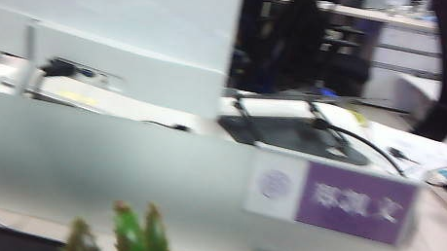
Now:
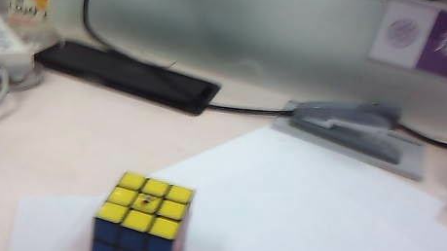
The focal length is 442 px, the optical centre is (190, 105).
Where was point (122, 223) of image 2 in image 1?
out of view
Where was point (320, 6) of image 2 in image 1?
[185, 154]
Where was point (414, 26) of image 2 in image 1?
[286, 178]
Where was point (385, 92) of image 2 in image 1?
[266, 244]
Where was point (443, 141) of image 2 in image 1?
out of view
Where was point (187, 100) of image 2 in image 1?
out of view
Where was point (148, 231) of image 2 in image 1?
out of view
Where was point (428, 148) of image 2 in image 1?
out of view
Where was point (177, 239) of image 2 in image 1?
out of view
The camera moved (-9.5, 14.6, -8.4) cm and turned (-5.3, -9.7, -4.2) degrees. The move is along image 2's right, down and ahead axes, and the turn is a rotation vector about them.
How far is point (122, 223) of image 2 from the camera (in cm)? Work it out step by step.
Match in image 1: out of view, so can't triangulate
Depth by eye ≈ 29.3 cm
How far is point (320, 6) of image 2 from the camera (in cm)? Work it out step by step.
Match in image 1: (185, 154)
Lens distortion: small
With the camera's turn undone = (185, 154) rotated by (5.3, 9.7, 4.2) degrees = (258, 115)
Disparity in y = 115 - 6 = 109 px
Pixels from centre = 115 - 105 = 10 px
Depth = (focal length · move down - pixels from centre · move ahead) / disparity = (442 · 14.6 - 10 · (-8.4)) / 109 = (6453.2 - (-84)) / 109 = 6537.2 / 109 = 60.0 cm
